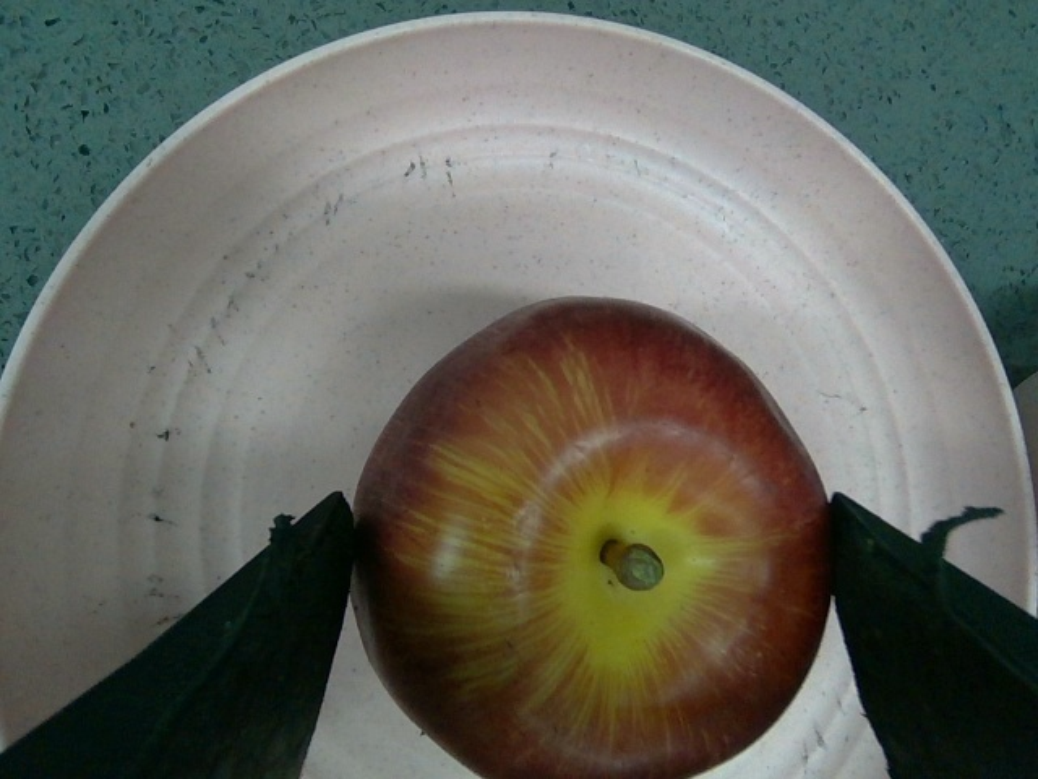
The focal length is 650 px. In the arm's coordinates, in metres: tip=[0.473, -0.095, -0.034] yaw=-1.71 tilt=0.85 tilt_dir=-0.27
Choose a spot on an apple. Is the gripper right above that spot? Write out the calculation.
Apple: pixel (592, 568)
Spot straight below the gripper: (583, 517)
Gap right in the picture ~ -0.003 m
Gap up in the picture ~ -0.009 m
Picture right, in the arm's axes = (cos(yaw), sin(yaw)) = (cos(-1.71), sin(-1.71)) = (-0.139, -0.990)
Picture up, in the arm's axes = (-sin(yaw), cos(yaw)) = (0.990, -0.139)
Move = gap right * picture right + gap up * picture up = -0.003 * (-0.139, -0.990) + (-0.009) * (0.990, -0.139) = (-0.008, 0.004) m
Target = tip + move = (0.473, -0.095) + (-0.008, 0.004) = (0.465, -0.091) m
Length of the move = sqrt((-0.008)**2 + 0.004**2) = 0.009 m
Lined up (within 0.02 m)? 0.009 < 0.02, so yes
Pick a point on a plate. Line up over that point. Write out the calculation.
Plate: pixel (419, 179)
Spot straight below the gripper: (583, 517)
Gap right in the picture ~ -0.030 m
Gap up in the picture ~ 0.083 m
Picture right, in the arm's axes = (cos(yaw), sin(yaw)) = (cos(-1.71), sin(-1.71)) = (-0.139, -0.990)
Picture up, in the arm's axes = (-sin(yaw), cos(yaw)) = (0.990, -0.139)
Move = gap right * picture right + gap up * picture up = -0.030 * (-0.139, -0.990) + 0.083 * (0.990, -0.139) = (0.086, 0.018) m
Target = tip + move = (0.473, -0.095) + (0.086, 0.018) = (0.559, -0.077) m
Length of the move = sqrt(0.086**2 + 0.018**2) = 0.088 m
Already lined up (within 0.02 m)? 0.088 >= 0.02, so no
